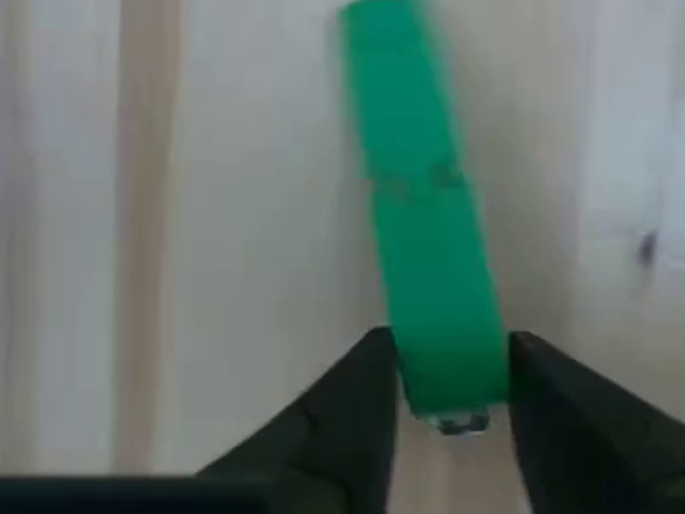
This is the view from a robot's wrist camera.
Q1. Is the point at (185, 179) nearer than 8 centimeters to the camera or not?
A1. No

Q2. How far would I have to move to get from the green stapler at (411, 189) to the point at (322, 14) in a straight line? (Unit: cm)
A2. Approximately 4.0 centimeters

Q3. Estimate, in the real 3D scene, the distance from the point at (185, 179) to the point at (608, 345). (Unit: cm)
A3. Approximately 8.5 centimeters

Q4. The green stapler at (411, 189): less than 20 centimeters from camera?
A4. Yes

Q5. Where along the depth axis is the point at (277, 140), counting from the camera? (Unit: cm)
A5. Approximately 11.7 centimeters

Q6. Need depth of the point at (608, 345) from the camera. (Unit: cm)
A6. Approximately 10.9 centimeters

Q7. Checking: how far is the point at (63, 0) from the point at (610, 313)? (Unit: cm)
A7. Approximately 11.9 centimeters

